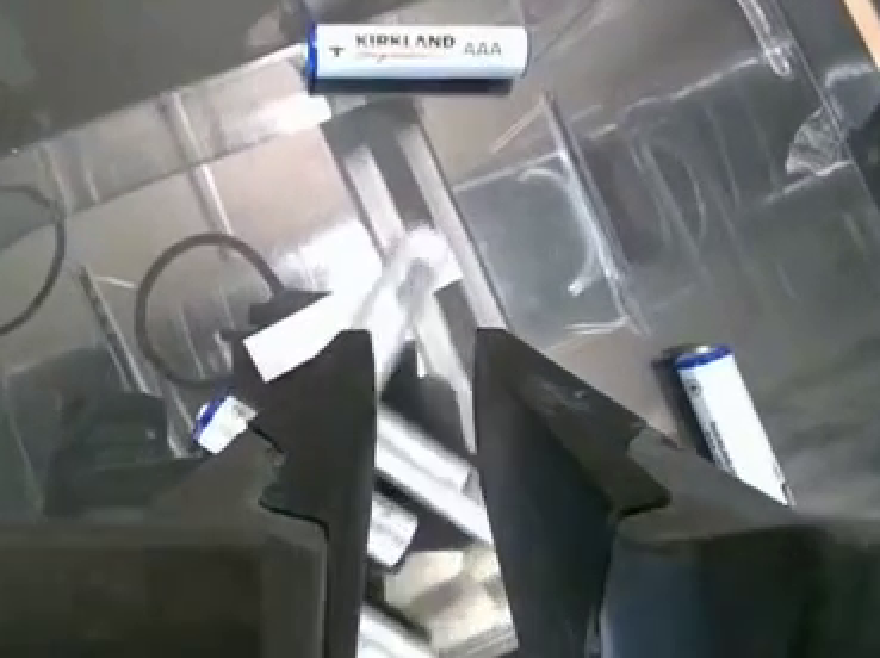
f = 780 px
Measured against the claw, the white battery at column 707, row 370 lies right.
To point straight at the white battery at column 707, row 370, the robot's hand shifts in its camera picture down.
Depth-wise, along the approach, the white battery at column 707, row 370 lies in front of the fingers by 3.1 cm.
